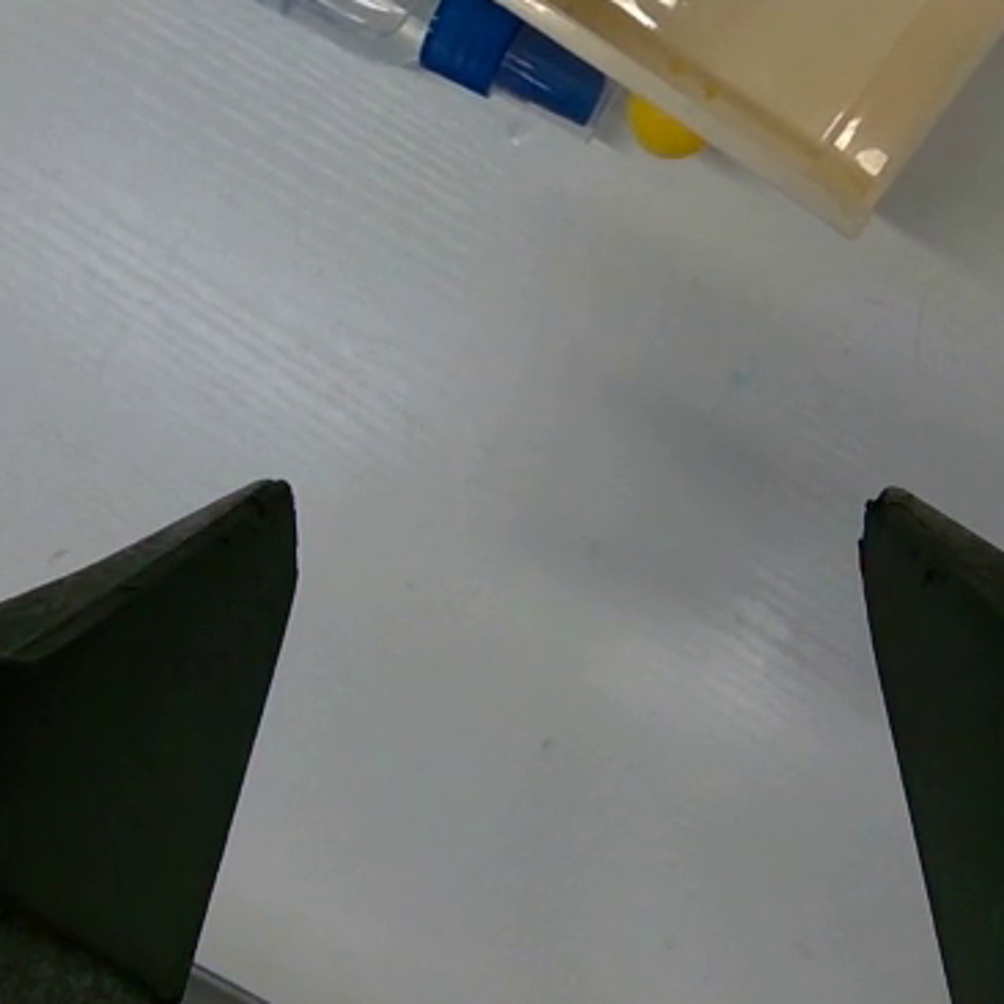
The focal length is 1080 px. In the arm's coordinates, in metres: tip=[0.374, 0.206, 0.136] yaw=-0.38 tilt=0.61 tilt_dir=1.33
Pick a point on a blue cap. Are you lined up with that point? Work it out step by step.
Blue cap: pixel (478, 48)
Where the gripper would land, going straight down: (641, 325)
Gap right in the image: about -0.032 m
Gap up in the image: about 0.064 m
Image right, in the arm's axes = (cos(yaw), sin(yaw)) = (cos(-0.38), sin(-0.38)) = (0.929, -0.371)
Image up, in the arm's axes = (-sin(yaw), cos(yaw)) = (0.371, 0.929)
Move = gap right * image right + gap up * image up = -0.032 * (0.929, -0.371) + 0.064 * (0.371, 0.929) = (-0.006, 0.071) m
New position = tip + move = (0.374, 0.206) + (-0.006, 0.071) = (0.368, 0.277) m
Length of the move = sqrt((-0.006)^2 + 0.071^2) = 0.071 m
Lined up (within 0.02 m)? 0.071 >= 0.02, so no
